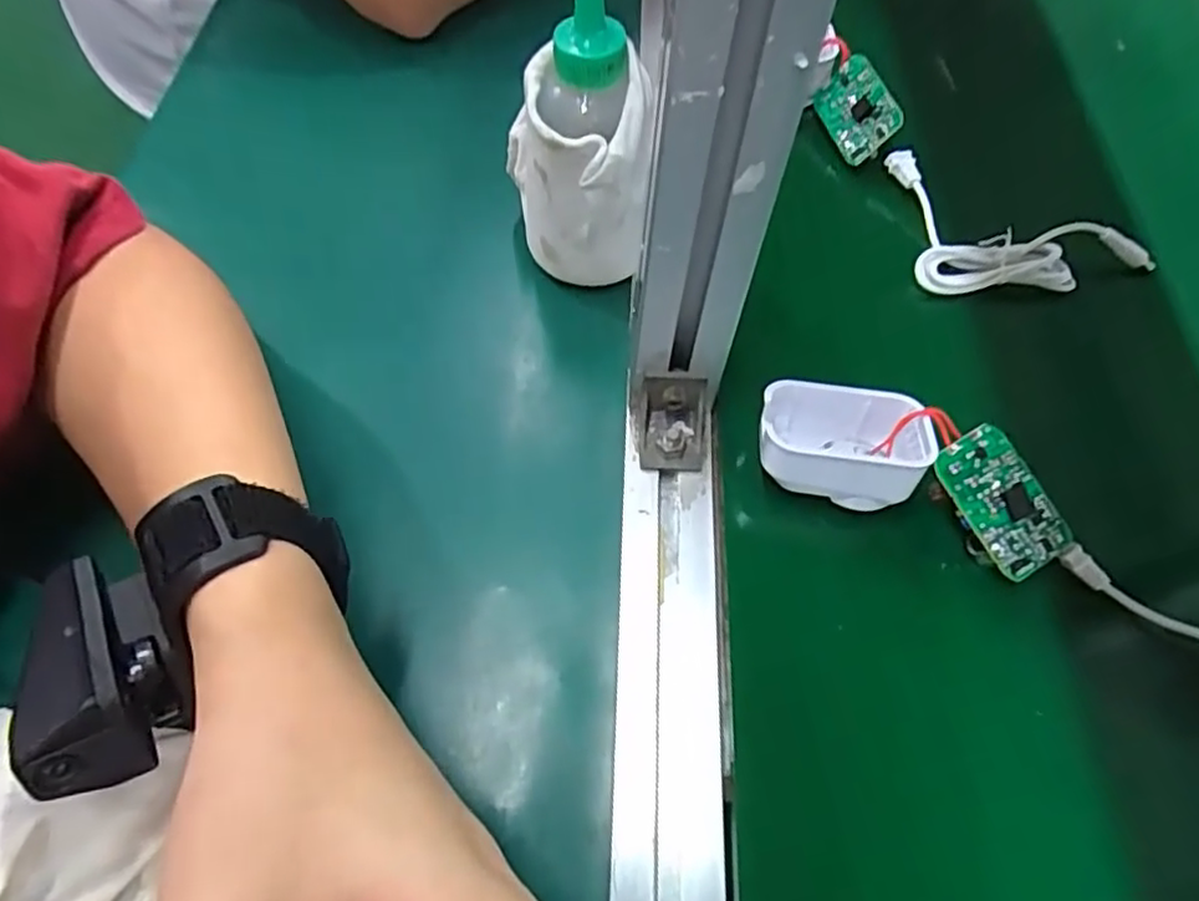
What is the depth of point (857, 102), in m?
0.434
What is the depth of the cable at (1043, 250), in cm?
41.6
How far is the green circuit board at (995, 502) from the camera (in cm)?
31.1
